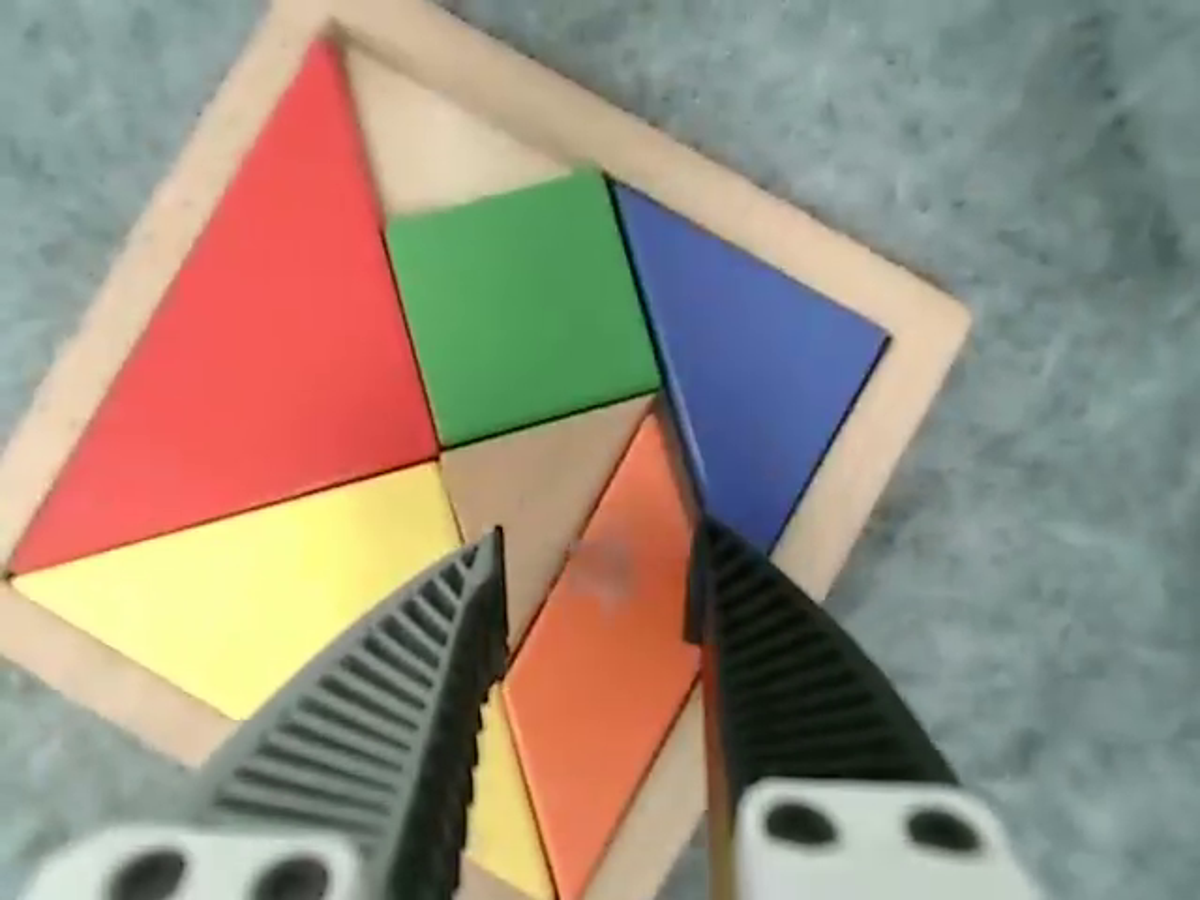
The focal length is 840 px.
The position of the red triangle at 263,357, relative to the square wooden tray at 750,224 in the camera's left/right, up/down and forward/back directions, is 0.076 m left, 0.021 m down and 0.001 m back.
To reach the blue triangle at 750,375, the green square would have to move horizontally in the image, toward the right.
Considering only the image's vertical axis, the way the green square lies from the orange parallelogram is up.
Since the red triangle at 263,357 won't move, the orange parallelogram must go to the left in the image to meet it.
